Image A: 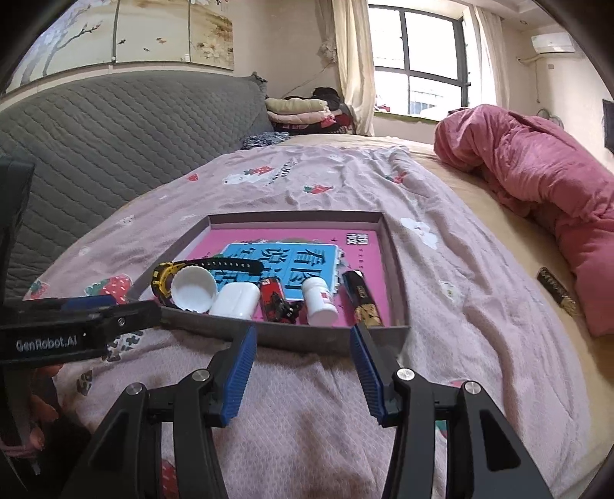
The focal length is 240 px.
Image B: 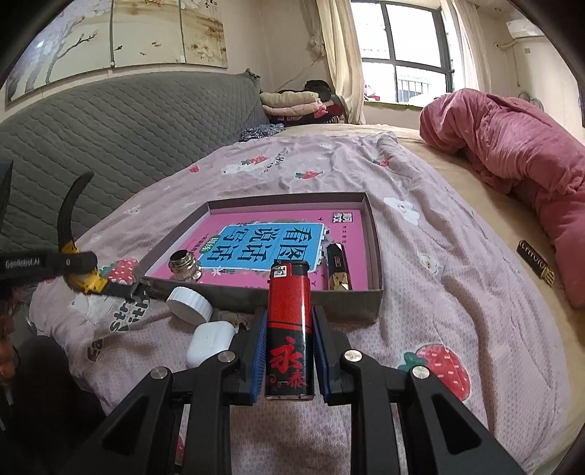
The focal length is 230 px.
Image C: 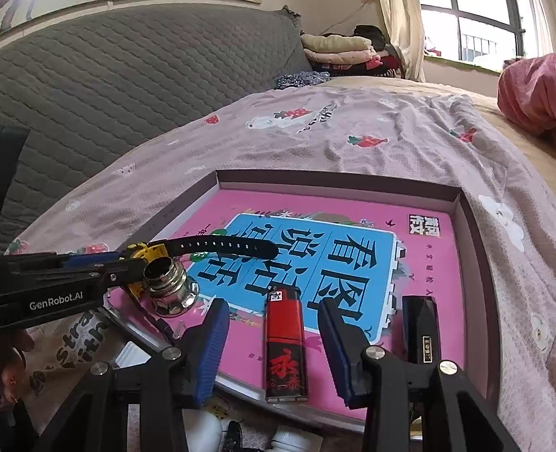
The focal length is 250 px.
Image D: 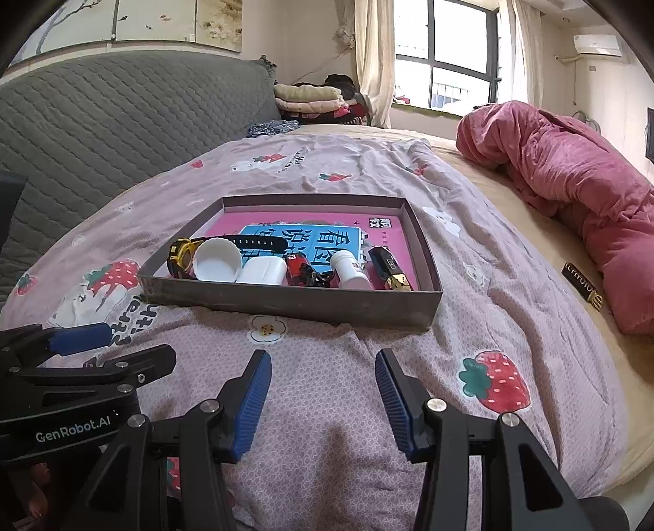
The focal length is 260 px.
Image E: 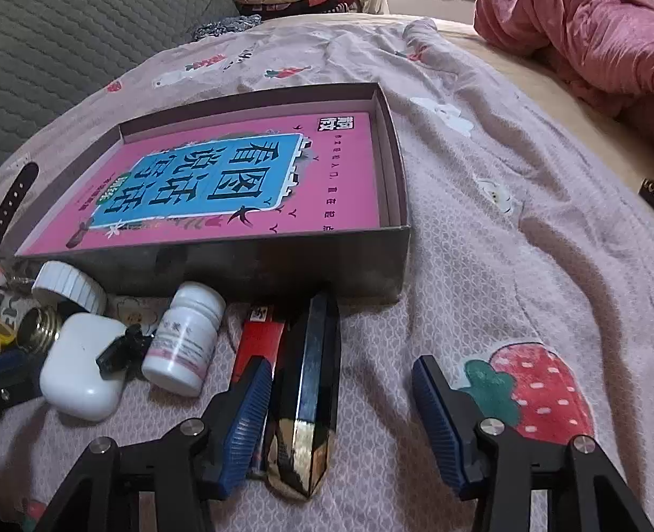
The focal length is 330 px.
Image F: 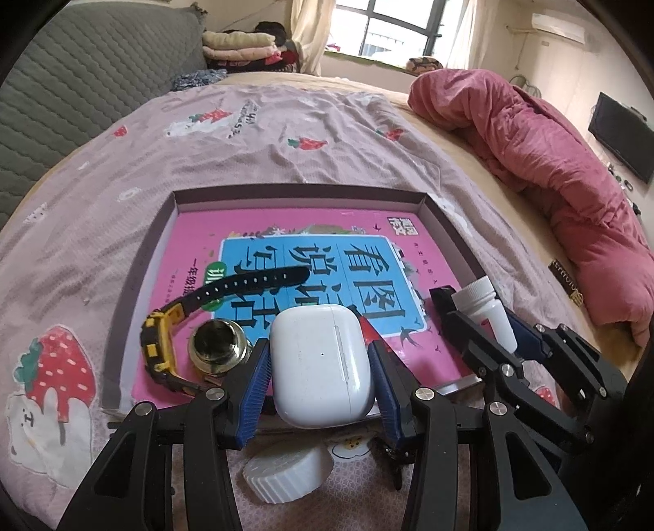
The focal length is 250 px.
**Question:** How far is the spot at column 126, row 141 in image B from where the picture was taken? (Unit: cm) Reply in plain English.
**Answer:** Looking through the camera, the spot at column 126, row 141 in image B is about 61.2 cm away.

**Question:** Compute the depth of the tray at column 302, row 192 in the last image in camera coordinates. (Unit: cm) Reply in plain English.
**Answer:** The tray at column 302, row 192 in the last image lies at roughly 26.3 cm from the camera.

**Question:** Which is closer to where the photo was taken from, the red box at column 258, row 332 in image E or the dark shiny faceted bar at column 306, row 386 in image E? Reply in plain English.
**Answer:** Of the red box at column 258, row 332 in image E and the dark shiny faceted bar at column 306, row 386 in image E, the one in front from the camera's view is the dark shiny faceted bar.

